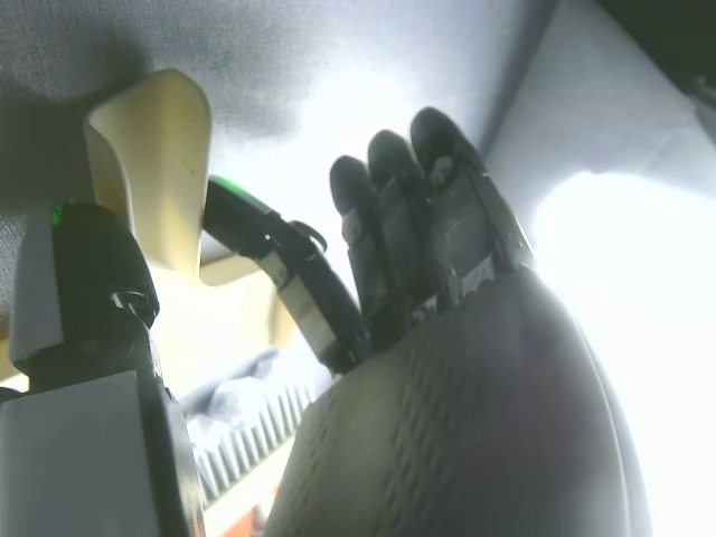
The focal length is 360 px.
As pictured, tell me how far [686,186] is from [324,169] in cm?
25.5

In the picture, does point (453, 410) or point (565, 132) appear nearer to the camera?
point (453, 410)

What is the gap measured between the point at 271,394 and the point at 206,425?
0.06 metres

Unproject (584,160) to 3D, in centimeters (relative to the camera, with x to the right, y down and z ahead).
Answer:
(16.8, -9.7, 29.6)

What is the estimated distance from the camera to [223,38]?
0.11 m

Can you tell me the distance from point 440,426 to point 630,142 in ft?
0.98

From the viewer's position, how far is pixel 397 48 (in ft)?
0.57

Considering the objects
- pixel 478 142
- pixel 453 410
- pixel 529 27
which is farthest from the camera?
pixel 478 142

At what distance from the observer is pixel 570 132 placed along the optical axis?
0.972 ft

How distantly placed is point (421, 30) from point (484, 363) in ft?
0.59

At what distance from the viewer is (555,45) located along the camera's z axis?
28.8 cm

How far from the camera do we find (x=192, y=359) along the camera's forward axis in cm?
19.2

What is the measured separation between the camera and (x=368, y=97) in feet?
0.59

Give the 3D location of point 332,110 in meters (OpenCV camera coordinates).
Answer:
(-0.021, -0.078, 0.167)

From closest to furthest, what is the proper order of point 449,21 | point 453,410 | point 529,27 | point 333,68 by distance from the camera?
point 453,410 → point 333,68 → point 449,21 → point 529,27

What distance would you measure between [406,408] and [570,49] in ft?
1.08

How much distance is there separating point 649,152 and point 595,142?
0.126 feet

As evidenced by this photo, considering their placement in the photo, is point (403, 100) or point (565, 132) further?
point (565, 132)

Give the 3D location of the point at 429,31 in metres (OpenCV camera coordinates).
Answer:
(0.026, -0.127, 0.185)

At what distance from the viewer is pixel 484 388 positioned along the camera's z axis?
6.2 centimetres

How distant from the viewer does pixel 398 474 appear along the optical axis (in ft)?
0.20

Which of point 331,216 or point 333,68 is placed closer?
point 333,68

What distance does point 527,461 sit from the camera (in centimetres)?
5.4
